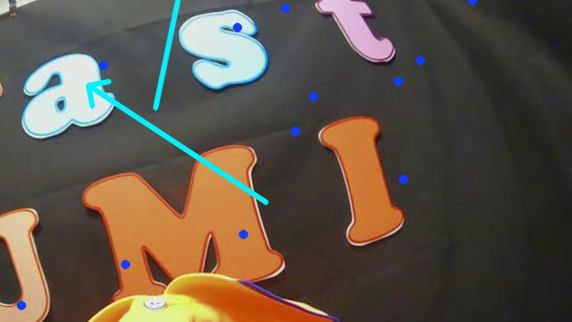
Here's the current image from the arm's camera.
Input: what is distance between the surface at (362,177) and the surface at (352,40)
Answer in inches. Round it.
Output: That's roughly 19 inches.
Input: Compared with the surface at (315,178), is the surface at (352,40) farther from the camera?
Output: Yep.
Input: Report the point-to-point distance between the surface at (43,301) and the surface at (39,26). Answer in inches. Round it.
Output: Estimated: 37 inches.
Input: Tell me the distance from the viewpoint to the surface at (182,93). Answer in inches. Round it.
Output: I'd estimate 33 inches.
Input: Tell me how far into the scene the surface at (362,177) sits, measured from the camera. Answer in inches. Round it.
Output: The depth is 35 inches.
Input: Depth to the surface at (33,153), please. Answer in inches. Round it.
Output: About 27 inches.
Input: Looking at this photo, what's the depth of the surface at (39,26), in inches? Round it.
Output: 32 inches from the camera.
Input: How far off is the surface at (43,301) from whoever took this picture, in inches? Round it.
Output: It's about 23 inches away.
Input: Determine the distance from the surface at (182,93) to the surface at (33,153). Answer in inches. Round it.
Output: I'd say 16 inches.
